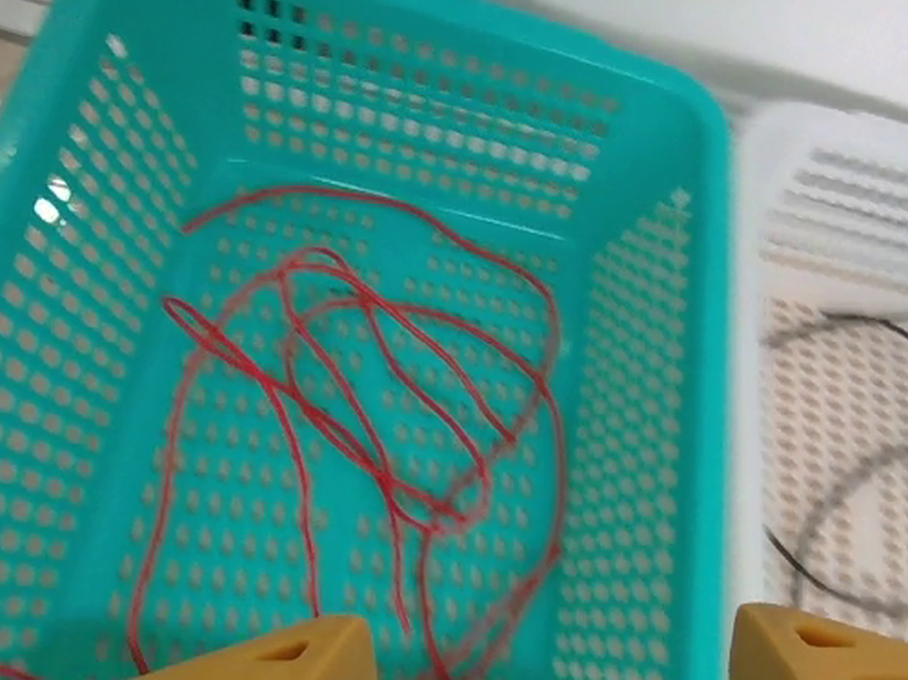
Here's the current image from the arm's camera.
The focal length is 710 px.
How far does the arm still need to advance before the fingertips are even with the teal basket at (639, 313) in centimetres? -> 23.5 centimeters
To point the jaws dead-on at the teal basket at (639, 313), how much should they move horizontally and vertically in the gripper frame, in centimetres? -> 4.2 centimeters to the right / 4.2 centimeters down
